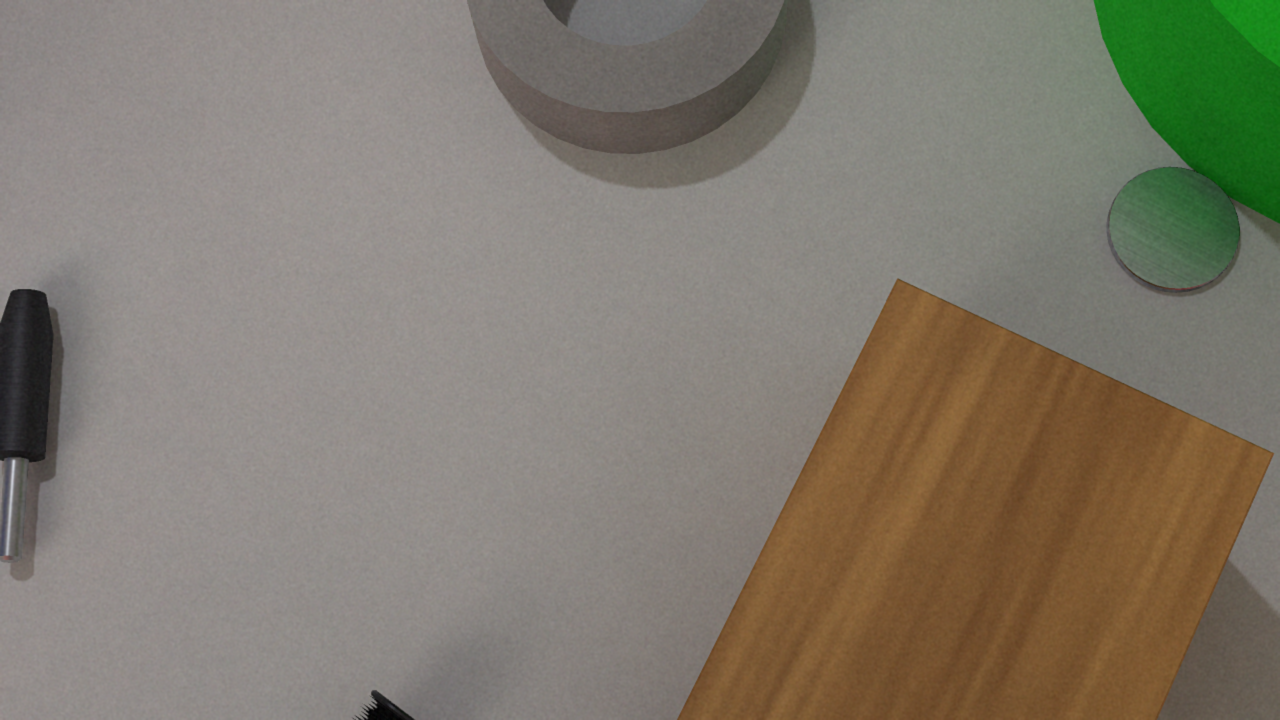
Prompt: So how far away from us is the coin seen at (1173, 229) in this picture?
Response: Roughly 351 millimeters.

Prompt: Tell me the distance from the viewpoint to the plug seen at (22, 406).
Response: Roughly 343 millimeters.

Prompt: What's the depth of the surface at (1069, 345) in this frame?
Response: Roughly 348 millimeters.

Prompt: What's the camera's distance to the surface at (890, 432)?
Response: Roughly 293 millimeters.

